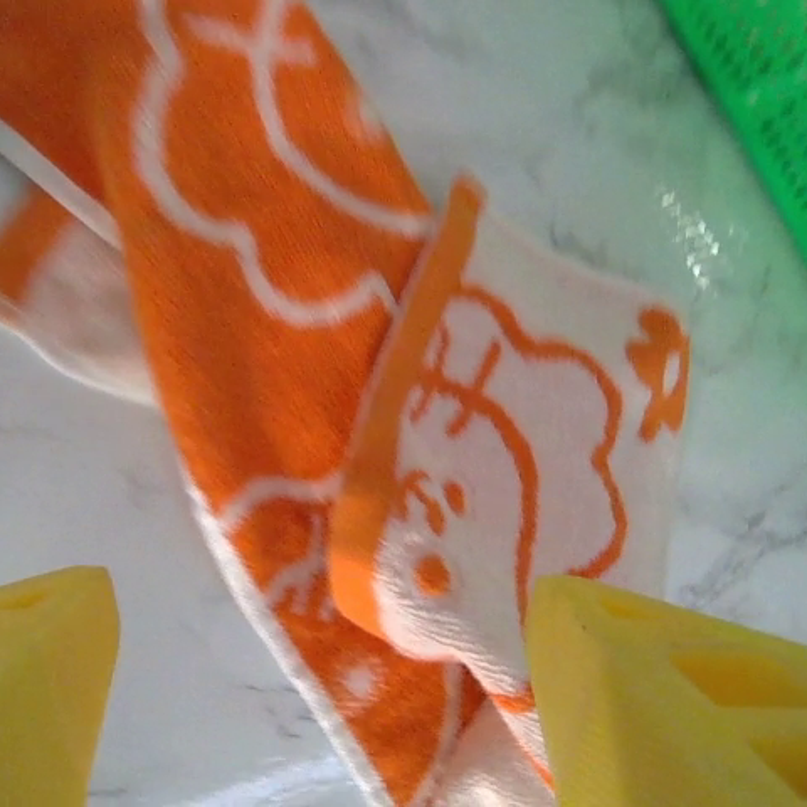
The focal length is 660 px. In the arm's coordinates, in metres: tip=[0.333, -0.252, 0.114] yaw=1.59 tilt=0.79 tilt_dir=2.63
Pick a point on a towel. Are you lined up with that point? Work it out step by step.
Towel: pixel (269, 253)
Spot straight below the gripper: (159, 548)
Error right in the image ≈ 0.020 m
Error up in the image ≈ 0.082 m
Image right, in the arm's axes = (cos(yaw), sin(yaw)) = (cos(1.59), sin(1.59)) = (-0.019, 1.000)
Image up, in the arm's axes = (-sin(yaw), cos(yaw)) = (-1.000, -0.019)
Move = error right * image right + error up * image up = 0.020 * (-0.019, 1.000) + 0.082 * (-1.000, -0.019) = (-0.082, 0.018) m
New position = tip + move = (0.333, -0.252) + (-0.082, 0.018) = (0.251, -0.234) m
Distance to move = sqrt((-0.082)^2 + 0.018^2) = 0.084 m
Lined up (within 0.02 m)? 0.084 >= 0.02, so no
